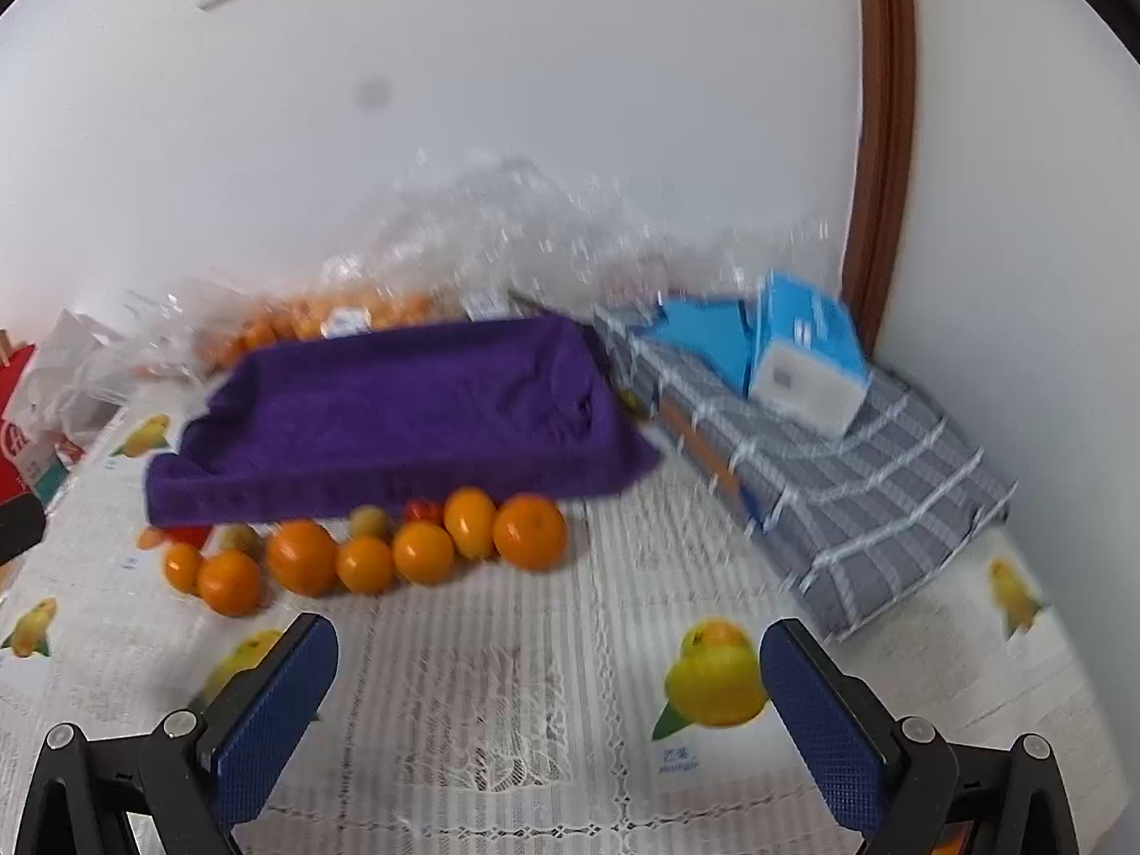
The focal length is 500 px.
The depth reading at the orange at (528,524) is 26.9 cm.
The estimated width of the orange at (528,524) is 4.0 cm.
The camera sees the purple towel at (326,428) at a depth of 38.1 cm.
